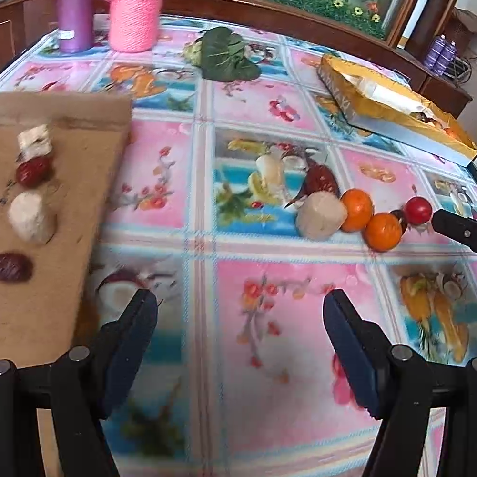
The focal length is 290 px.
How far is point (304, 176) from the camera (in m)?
0.27
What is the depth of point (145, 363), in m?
0.14
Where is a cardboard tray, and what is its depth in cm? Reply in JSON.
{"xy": [365, 113], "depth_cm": 34.9}
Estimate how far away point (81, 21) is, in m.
0.32
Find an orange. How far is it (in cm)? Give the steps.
Location: (357, 201)
Edges: (357, 188), (357, 231)
Size in pixels = 231 - 188 = 43 px
True size ~ 3.5 cm
Distance = focal length * true size / size in pixels = 290 * 3.5 / 43 = 23.6 cm
